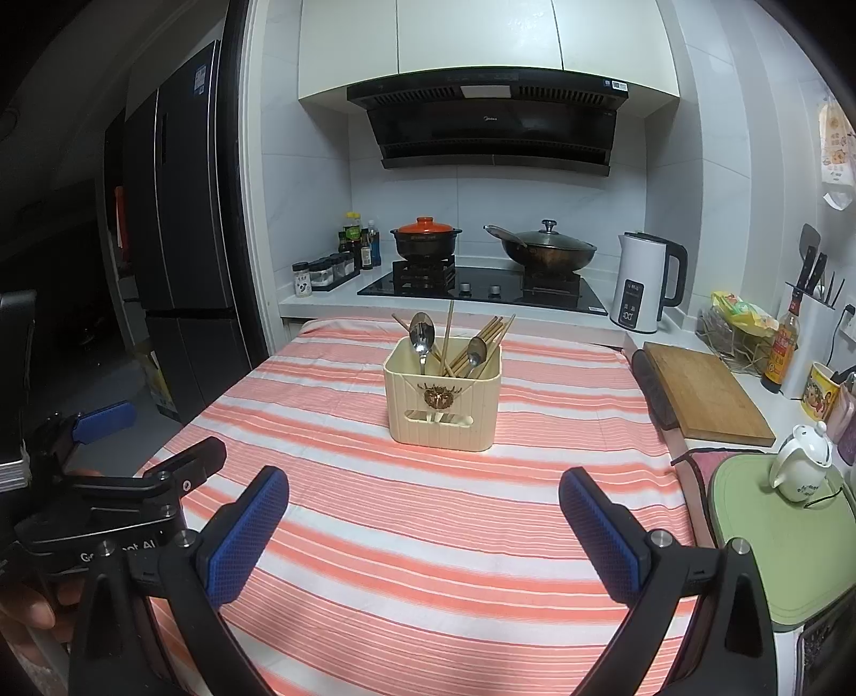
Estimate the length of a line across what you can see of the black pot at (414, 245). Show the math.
Actual size ≈ 19.9 cm
Edge pixels: (396, 245), (455, 245)
Apparent size = 455 - 396 = 59 px
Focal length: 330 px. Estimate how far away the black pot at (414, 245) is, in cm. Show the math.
Depth = focal length · actual size / apparent size = 330 · 19.9 / 59 = 111.3 cm
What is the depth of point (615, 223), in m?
1.062
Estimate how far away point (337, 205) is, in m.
1.227
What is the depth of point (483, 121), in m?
0.893
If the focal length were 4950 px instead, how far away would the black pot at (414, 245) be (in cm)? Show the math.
Depth = focal length · actual size / apparent size = 4950 · 19.9 / 59 = 1669.6 cm
